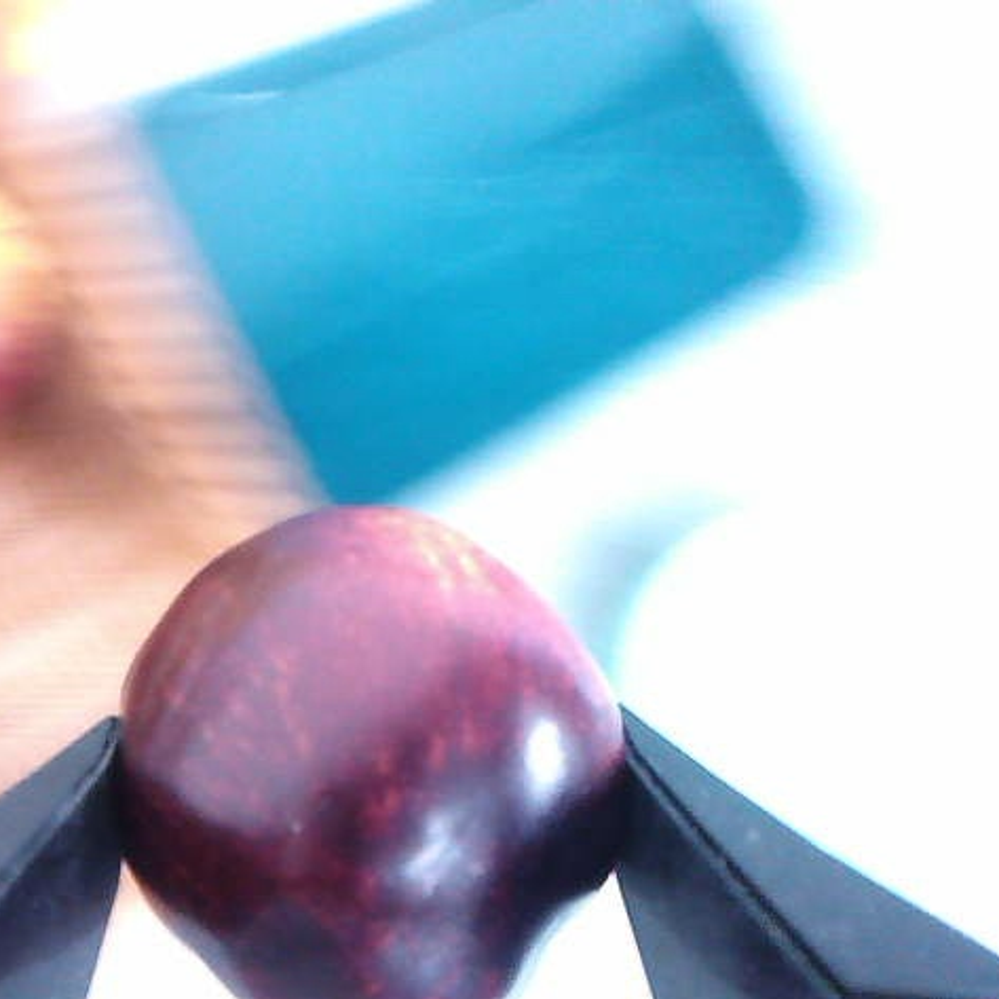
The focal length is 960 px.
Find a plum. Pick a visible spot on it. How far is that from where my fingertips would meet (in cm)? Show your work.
Where the fingertips would meet: pixel (378, 737), depth ≈ 12.3 cm
Plum: pixel (377, 763), depth ≈ 10.1 cm
Ahead = object depth - fingertip depth = 10.1 - 12.3 = -2.2 cm
Right of the fingertips ≈ 0.0 cm
Down from the fingertips ≈ -0.3 cm
Total distance = √(ahead² + right² + down²) = √((-2.2)² + 0.0² + (-0.3)²) = 2.2 cm
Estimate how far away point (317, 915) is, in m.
0.101
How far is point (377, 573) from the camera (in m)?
0.117
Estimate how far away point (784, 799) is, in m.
0.337
